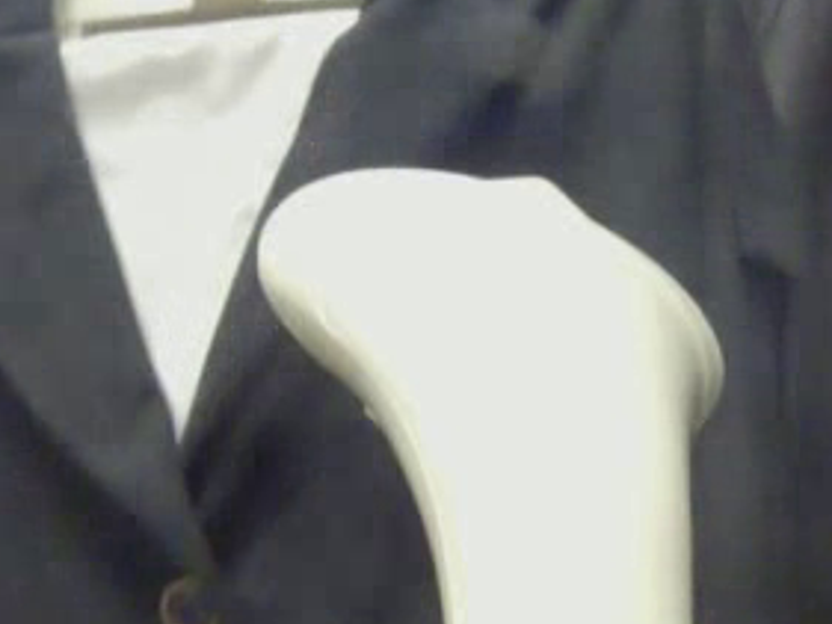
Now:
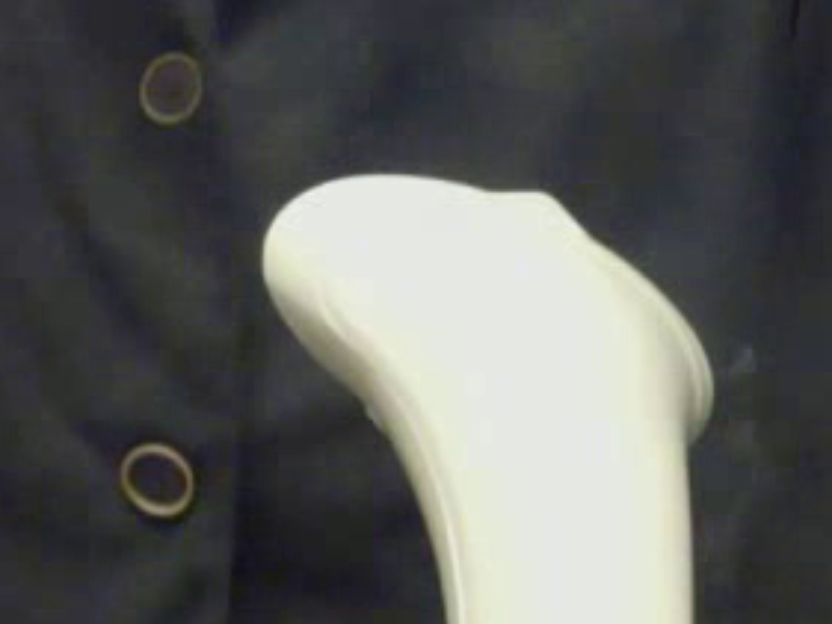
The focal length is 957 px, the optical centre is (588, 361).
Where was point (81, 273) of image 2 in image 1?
out of view
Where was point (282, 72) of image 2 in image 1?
[303, 589]
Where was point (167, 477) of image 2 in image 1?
out of view
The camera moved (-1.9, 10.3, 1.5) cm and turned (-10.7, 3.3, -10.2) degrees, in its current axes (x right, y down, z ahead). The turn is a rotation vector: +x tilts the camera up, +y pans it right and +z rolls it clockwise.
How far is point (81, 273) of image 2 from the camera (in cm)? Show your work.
Match in image 1: out of view, so can't triangulate
Depth by eye ≈ 23.8 cm
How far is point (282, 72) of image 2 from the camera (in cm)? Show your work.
Match in image 1: (303, 589)
Lens distortion: too large to triangulate
Depth by eye ≈ 24.9 cm
